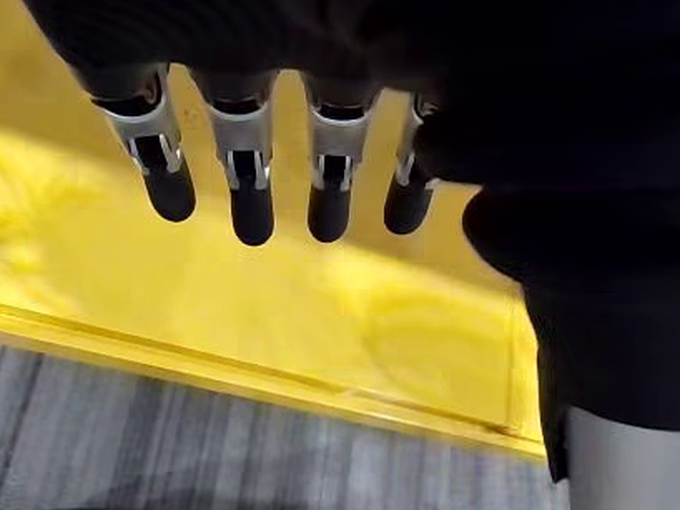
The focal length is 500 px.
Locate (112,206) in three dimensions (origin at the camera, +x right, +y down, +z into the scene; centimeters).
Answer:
(-16.3, -3.3, 37.4)

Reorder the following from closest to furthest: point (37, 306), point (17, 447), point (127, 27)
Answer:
point (127, 27) → point (37, 306) → point (17, 447)

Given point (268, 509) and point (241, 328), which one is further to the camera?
point (268, 509)

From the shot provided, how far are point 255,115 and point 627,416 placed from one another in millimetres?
123

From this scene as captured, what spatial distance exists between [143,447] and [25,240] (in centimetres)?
27.4

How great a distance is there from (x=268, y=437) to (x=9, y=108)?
1.292 ft

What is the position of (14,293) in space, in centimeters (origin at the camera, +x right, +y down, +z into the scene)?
(-21.3, 2.6, 33.8)

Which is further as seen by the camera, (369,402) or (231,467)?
(231,467)

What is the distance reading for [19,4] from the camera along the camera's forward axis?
16.16 inches

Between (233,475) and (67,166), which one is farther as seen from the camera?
(233,475)

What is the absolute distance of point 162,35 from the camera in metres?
0.082

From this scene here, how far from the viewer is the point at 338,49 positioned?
82 millimetres

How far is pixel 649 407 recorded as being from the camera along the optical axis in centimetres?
6.8

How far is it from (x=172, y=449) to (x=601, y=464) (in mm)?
532

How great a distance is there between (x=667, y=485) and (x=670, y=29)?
6.9 centimetres

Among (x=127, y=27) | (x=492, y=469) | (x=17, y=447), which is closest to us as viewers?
(x=127, y=27)

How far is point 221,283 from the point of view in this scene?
0.378m

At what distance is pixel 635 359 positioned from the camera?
6.3 cm

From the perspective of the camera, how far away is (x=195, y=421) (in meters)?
0.548

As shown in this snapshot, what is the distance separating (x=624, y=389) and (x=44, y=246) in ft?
1.219

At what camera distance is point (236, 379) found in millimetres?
359

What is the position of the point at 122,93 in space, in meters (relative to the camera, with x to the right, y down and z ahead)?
(-0.048, -0.035, 0.117)

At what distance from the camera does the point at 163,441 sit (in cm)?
53.1
